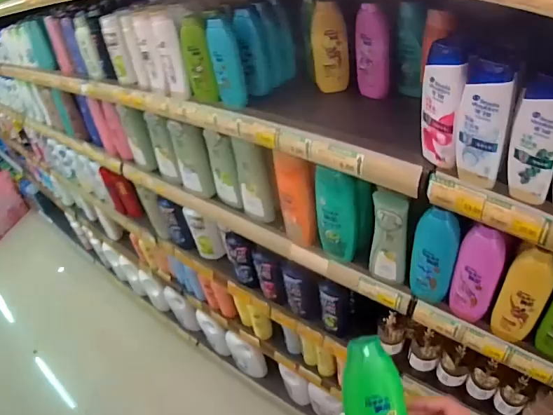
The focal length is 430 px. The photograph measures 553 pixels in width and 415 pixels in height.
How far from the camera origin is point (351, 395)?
0.375 metres

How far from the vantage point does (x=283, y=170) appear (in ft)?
2.441

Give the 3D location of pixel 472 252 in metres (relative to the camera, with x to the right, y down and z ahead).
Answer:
(0.287, 0.062, 0.587)

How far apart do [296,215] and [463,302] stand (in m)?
0.337

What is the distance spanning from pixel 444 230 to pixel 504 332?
204 mm

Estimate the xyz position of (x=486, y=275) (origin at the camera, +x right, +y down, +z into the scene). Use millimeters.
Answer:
(311, 97, 579)

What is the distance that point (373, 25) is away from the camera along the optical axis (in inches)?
25.02

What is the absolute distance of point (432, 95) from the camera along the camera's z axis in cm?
48.8

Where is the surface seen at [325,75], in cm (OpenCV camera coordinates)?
(8.4, -23.1, 72.4)

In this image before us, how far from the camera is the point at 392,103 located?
732mm

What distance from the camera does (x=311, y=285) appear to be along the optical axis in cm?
95.9

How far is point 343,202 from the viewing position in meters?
0.729

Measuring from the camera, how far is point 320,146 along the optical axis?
0.629 metres

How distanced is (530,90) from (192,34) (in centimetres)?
54.6

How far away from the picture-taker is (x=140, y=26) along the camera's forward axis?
74.6 cm

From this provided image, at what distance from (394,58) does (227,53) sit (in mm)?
273
